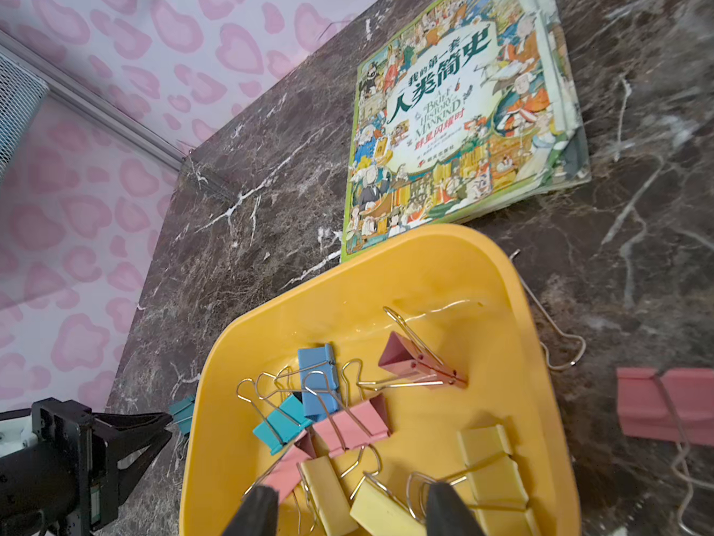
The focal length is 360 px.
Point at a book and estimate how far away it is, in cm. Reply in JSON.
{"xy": [469, 134], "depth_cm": 26.2}
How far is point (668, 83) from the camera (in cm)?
19.5
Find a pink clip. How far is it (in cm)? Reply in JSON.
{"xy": [369, 412], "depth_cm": 23.1}
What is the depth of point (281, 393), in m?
0.31
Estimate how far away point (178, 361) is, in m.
0.47
